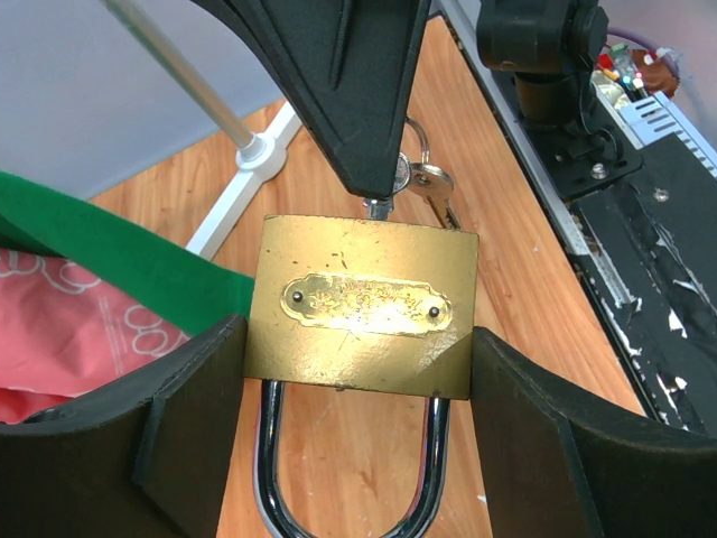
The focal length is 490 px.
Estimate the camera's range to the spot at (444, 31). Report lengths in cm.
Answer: Around 59.1 centimeters.
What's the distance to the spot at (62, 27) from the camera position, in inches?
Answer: Around 23.9 inches.
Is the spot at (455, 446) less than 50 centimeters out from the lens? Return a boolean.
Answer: True
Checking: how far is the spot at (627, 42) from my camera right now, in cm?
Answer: Around 46.4 centimeters.
